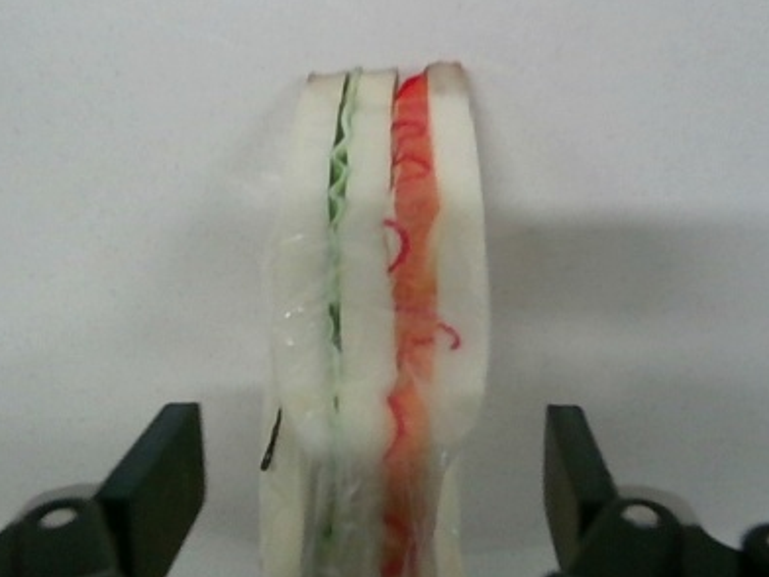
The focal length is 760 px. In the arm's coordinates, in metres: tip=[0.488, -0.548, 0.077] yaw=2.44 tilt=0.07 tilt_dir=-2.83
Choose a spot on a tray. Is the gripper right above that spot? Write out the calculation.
Tray: pixel (38, 99)
Spot straight below the gripper: (378, 430)
Gap right in the image ~ -0.101 m
Gap up in the image ~ 0.073 m
Image right, in the arm's axes = (cos(yaw), sin(yaw)) = (cos(2.44), sin(2.44)) = (-0.764, 0.645)
Image up, in the arm's axes = (-sin(yaw), cos(yaw)) = (-0.645, -0.764)
Move = gap right * image right + gap up * image up = -0.101 * (-0.764, 0.645) + 0.073 * (-0.645, -0.764) = (0.030, -0.121) m
New position = tip + move = (0.488, -0.548) + (0.030, -0.121) = (0.518, -0.669) m
Length of the move = sqrt(0.030**2 + (-0.121)**2) = 0.125 m
Lined up (within 0.02 m)? 0.125 >= 0.02, so no
